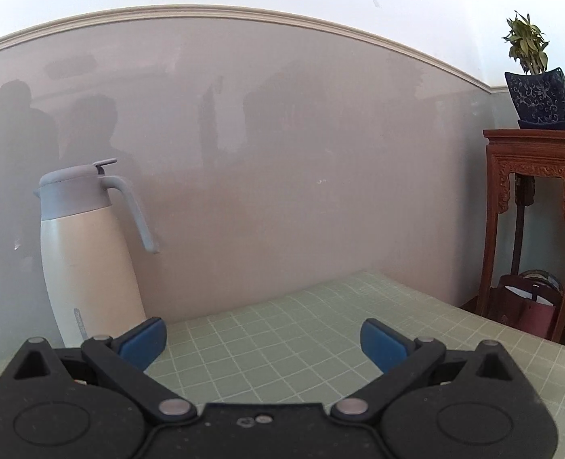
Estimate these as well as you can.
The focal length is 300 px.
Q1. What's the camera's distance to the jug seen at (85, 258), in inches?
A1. Its depth is about 11.9in.

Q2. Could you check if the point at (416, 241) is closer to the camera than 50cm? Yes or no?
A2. no

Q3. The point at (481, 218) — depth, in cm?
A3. Estimated at 94.1cm.

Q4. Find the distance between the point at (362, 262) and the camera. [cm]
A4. The point at (362, 262) sits about 66.4cm away.

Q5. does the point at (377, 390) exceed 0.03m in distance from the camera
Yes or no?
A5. yes

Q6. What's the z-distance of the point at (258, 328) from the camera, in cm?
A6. Roughly 43.6cm.

